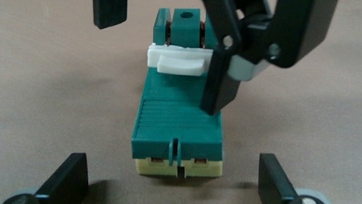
Input: How far sideways must you move the gripper to be aligned with the white lever at <177, 60> in cm? Return JSON. Count left as positive.
Output: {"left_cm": -0.3}
Input: Report the white lever at <177, 60>'s offset above or below the gripper's aim line in the end effector's frame. [cm] Return JSON. Positive means up.
Output: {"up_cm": 6.3}
